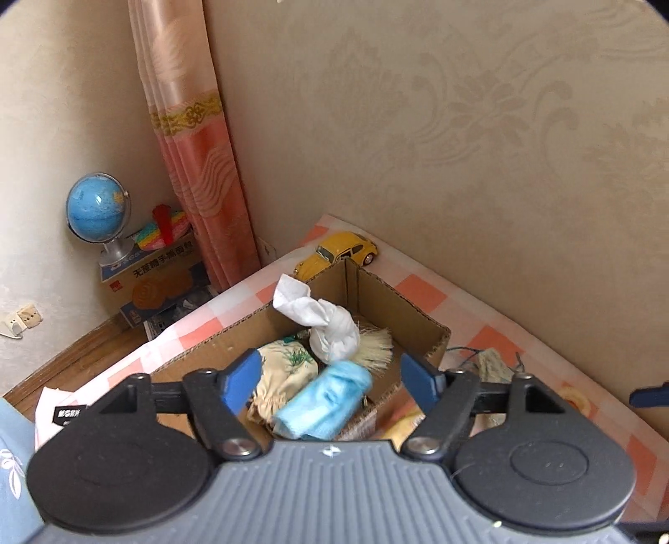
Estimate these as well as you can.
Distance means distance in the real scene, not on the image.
The segment joining the spot at pixel (251, 76) and the spot at pixel (81, 292) has a length of 95.6 centimeters.
Of the spot at pixel (251, 76) and the spot at pixel (338, 334), the camera is closer to the spot at pixel (338, 334).
Of the spot at pixel (235, 441) and the spot at pixel (139, 317), the one nearer the lens is the spot at pixel (235, 441).
The spot at pixel (425, 64) has a depth from the camera of 24.2 centimeters.
The straight-line distance between the spot at pixel (338, 334) and the spot at pixel (210, 318) is 17.8 centimeters.
